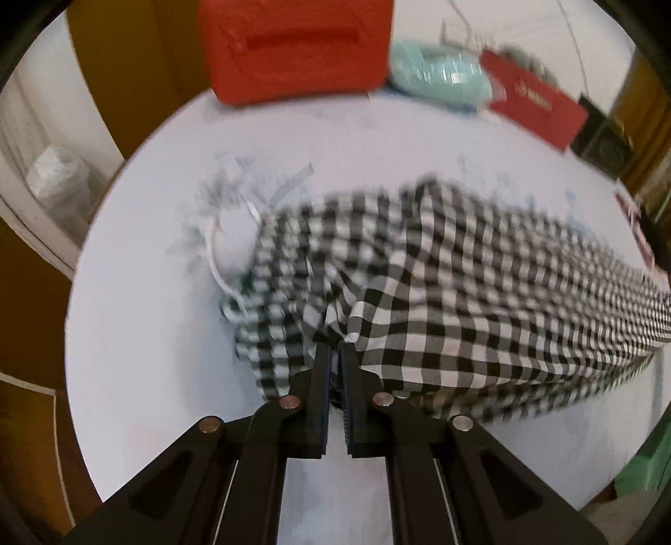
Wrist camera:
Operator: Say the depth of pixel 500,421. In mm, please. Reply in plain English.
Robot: Looking through the camera, pixel 500,421 is about 153 mm away.
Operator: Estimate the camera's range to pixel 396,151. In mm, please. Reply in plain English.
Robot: The distance from the camera to pixel 396,151 is 300 mm.
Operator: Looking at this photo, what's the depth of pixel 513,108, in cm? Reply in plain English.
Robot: Along the camera's viewing axis, pixel 513,108 is 38.0 cm out.
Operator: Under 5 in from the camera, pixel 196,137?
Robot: no
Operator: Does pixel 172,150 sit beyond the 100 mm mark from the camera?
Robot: yes
